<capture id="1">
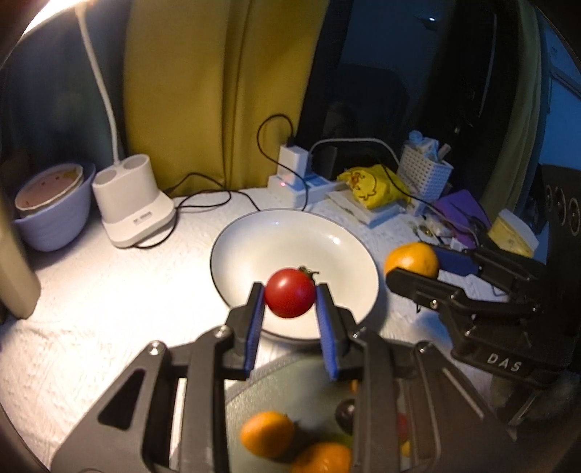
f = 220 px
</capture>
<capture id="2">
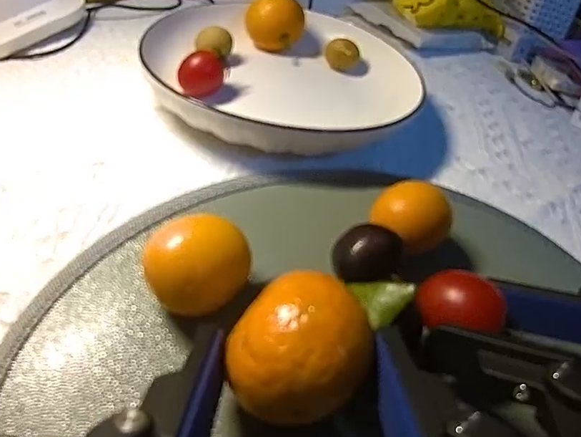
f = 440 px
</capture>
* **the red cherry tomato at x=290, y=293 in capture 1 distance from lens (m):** 0.107
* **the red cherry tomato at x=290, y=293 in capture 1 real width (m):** 0.027
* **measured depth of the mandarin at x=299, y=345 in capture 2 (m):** 0.104
